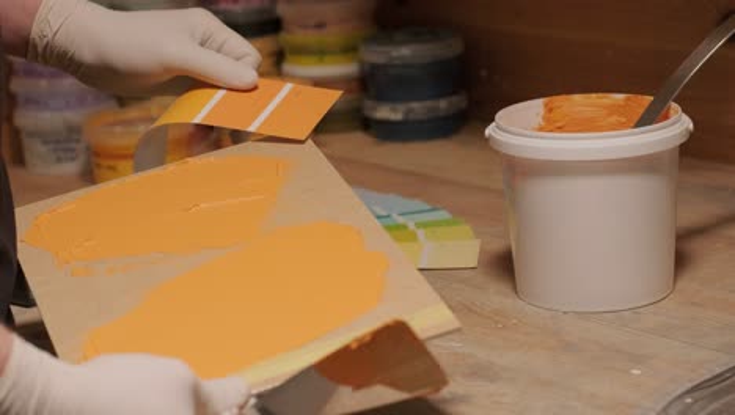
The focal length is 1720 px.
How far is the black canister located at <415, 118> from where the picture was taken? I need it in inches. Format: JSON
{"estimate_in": 60.0}

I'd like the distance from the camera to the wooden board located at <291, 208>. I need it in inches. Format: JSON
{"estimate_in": 40.1}

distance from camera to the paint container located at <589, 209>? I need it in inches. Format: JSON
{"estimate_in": 41.3}

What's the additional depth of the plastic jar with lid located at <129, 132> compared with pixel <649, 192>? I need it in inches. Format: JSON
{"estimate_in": 15.1}

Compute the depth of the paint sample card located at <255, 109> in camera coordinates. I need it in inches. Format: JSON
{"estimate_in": 43.1}

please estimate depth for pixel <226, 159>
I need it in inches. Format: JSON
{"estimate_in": 43.0}

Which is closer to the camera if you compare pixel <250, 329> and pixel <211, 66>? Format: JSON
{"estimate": "pixel <250, 329>"}

